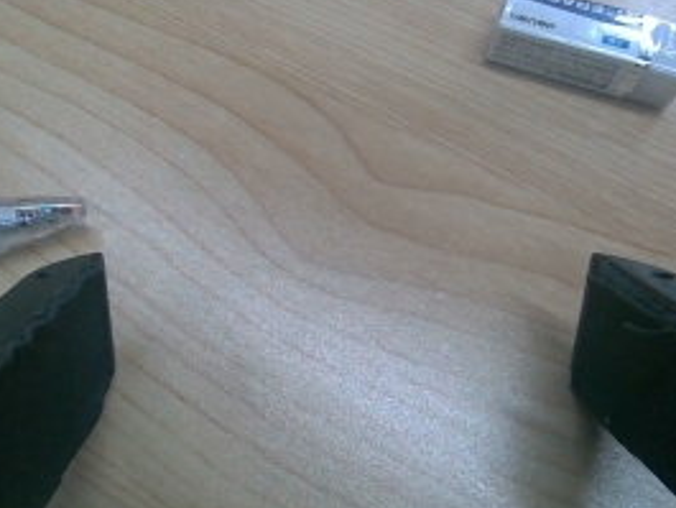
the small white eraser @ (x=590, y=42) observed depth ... 12.9cm
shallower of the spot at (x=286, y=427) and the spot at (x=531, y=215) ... the spot at (x=286, y=427)
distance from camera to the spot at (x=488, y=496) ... 9.4cm
